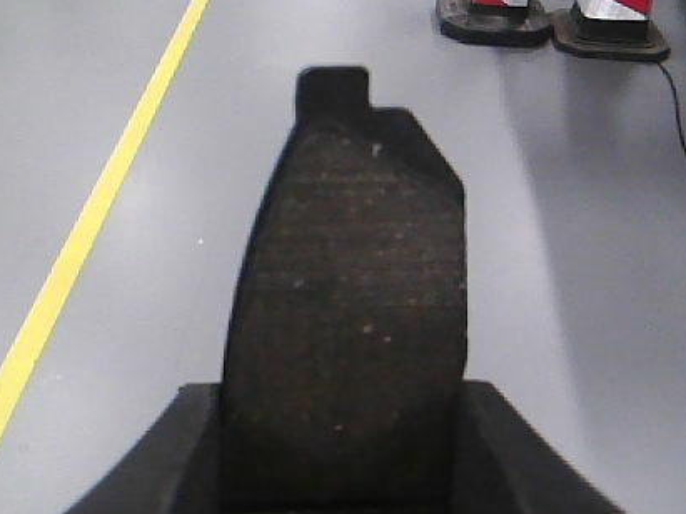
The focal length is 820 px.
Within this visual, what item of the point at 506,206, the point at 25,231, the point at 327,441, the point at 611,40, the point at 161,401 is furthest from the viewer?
the point at 611,40

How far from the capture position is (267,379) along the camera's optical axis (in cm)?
11.4

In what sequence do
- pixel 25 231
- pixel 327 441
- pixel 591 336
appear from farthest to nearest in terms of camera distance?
pixel 25 231 > pixel 591 336 > pixel 327 441

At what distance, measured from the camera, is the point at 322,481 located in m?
0.114

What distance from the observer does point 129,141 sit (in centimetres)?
207.0

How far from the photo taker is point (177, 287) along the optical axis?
5.411ft

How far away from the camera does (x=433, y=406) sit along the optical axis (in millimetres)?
115

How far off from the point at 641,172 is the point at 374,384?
215.7 cm

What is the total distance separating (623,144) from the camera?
7.316 feet

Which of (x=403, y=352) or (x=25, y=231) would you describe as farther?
(x=25, y=231)

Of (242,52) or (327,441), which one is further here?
(242,52)

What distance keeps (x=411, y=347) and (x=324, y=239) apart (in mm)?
20

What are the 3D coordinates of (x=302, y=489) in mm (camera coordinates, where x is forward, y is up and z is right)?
(114, -32, -6)

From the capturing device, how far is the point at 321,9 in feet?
9.296

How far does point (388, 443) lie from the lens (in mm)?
114

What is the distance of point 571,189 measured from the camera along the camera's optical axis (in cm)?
203.4

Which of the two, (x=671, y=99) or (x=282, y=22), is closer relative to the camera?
(x=671, y=99)

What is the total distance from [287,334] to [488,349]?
4.903 feet

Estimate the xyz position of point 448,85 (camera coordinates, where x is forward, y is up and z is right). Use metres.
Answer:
(2.438, 0.509, 0.311)

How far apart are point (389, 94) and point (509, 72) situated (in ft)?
1.421

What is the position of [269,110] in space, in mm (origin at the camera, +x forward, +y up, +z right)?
(2237, 399, -201)

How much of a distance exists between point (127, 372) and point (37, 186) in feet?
2.121

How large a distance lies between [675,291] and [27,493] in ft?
4.270
